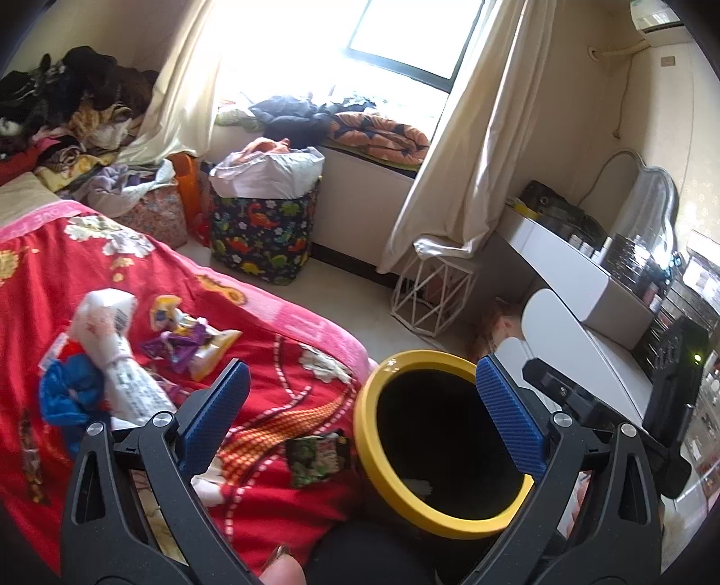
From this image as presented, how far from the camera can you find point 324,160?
1223 millimetres

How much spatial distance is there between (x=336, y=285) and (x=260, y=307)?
1113mm

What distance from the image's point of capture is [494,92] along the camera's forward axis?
92.5cm

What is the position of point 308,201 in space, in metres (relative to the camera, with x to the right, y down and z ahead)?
(-0.227, -0.380, 1.184)

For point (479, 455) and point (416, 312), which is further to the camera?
point (416, 312)

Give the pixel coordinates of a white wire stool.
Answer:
(432, 288)

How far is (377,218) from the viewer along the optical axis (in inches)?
57.66

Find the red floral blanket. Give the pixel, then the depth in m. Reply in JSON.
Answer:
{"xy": [279, 486], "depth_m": 0.189}

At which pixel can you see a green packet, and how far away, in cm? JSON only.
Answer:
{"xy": [315, 459], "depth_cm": 21.6}

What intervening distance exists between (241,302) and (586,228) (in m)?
1.489

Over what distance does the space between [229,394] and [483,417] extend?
40.9 centimetres

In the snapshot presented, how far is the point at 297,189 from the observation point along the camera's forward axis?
108.8cm

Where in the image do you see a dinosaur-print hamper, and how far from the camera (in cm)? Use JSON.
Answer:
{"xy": [261, 239], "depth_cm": 113.9}

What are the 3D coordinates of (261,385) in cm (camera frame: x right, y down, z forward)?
(-10.7, 10.8, 27.7)

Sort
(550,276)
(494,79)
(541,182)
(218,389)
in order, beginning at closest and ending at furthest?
1. (218,389)
2. (550,276)
3. (494,79)
4. (541,182)

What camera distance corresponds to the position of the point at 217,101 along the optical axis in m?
1.198

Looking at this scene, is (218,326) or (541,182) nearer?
(218,326)

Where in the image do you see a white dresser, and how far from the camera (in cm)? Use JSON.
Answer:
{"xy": [585, 279], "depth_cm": 55.0}

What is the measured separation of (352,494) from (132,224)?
1327mm

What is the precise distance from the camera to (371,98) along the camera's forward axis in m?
1.416

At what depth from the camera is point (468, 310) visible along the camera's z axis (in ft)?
4.910

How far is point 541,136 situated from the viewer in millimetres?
1085

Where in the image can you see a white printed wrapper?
[113, 351]
